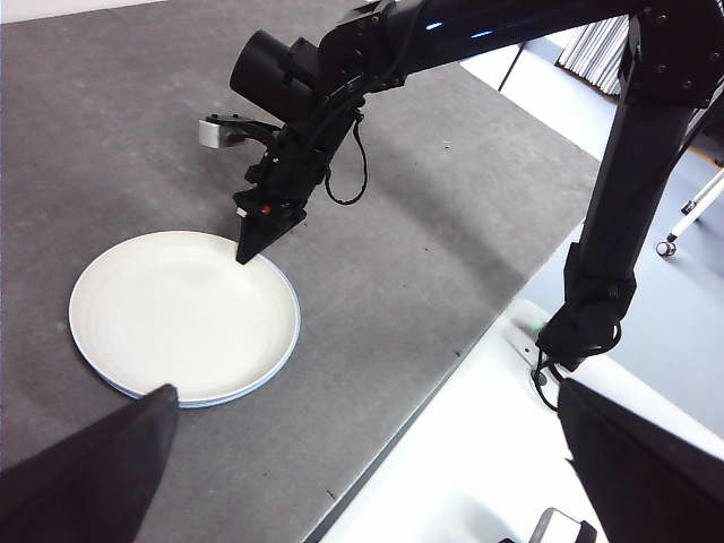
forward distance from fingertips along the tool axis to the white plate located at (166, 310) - 36.4 cm
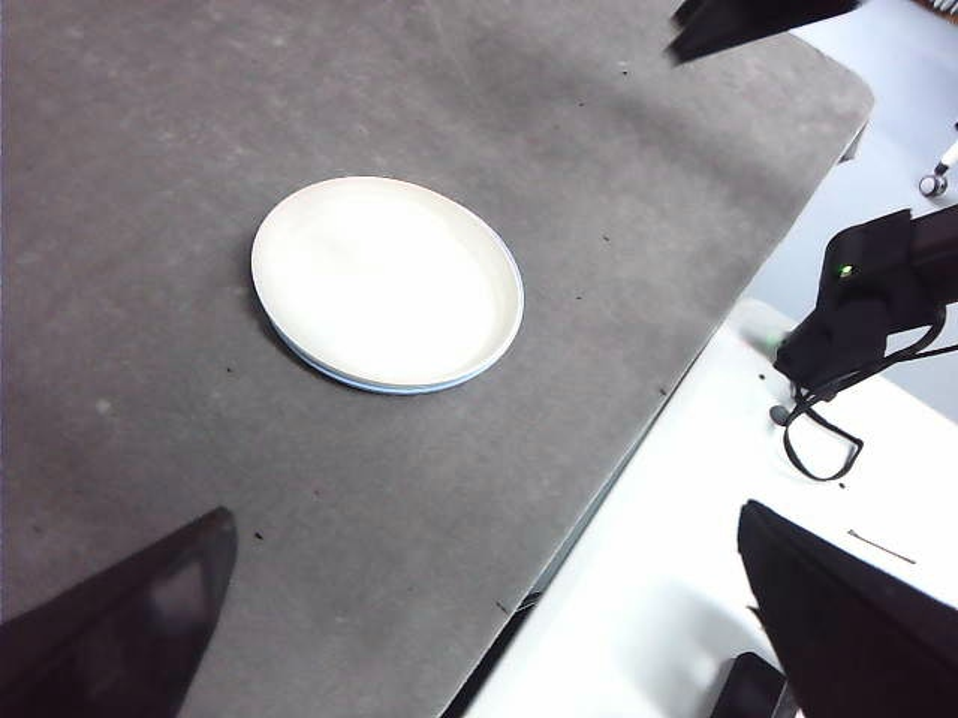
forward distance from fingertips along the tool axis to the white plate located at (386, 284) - 41.7 cm
